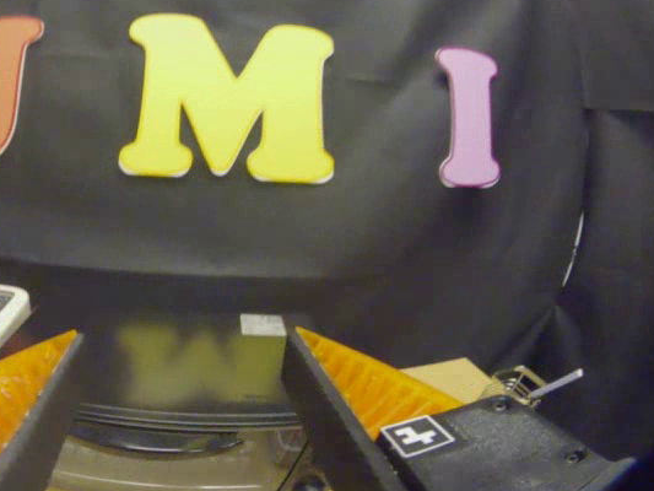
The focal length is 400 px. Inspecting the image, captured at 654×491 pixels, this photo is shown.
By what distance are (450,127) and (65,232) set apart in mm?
702

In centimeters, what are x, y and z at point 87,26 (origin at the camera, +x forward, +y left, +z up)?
(43.2, 34.4, 38.7)

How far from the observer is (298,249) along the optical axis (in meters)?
0.651

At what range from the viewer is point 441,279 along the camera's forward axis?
78.8cm

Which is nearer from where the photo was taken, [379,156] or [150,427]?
[150,427]

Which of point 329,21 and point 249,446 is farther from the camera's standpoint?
point 329,21

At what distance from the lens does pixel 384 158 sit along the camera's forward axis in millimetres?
668

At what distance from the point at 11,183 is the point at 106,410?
45.5cm

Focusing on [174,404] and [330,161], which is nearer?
[174,404]

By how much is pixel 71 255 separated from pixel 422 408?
58.6 centimetres

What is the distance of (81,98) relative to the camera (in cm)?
46.2

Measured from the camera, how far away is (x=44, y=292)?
50.9 centimetres

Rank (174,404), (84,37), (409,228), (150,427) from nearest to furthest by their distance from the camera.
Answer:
(150,427) → (174,404) → (84,37) → (409,228)

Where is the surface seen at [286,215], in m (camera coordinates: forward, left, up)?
(0.630, 0.065, 0.055)

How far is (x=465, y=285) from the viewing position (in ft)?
2.695

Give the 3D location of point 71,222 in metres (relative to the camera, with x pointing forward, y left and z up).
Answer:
(0.505, 0.379, 0.030)

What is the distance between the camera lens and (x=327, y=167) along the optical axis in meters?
0.637

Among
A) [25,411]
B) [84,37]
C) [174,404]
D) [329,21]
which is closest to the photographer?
[25,411]

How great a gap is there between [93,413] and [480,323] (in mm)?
848

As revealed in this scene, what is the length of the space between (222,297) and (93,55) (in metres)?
0.490

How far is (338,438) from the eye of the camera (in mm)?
98

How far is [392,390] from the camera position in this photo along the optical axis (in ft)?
0.378

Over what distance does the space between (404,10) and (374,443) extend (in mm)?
783
